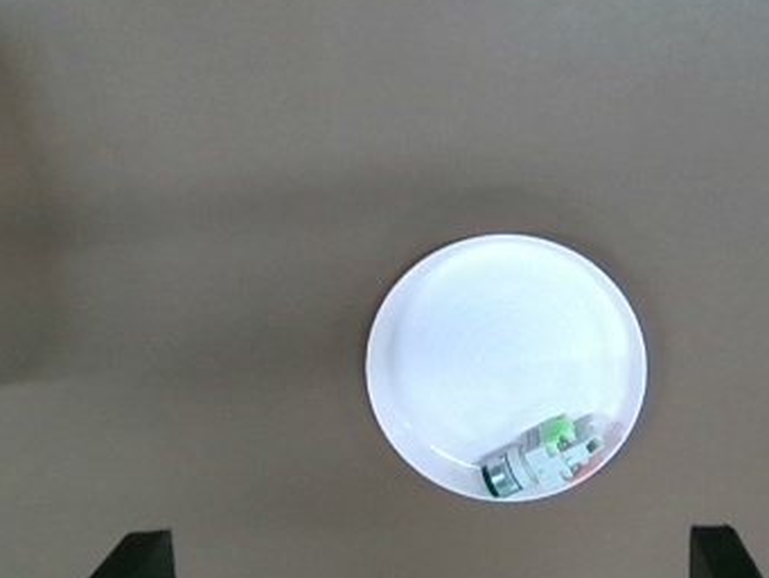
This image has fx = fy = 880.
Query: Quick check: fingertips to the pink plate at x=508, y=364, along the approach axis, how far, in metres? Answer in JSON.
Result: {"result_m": 0.417}
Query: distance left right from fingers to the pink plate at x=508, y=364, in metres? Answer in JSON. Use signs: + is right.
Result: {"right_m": 0.027}
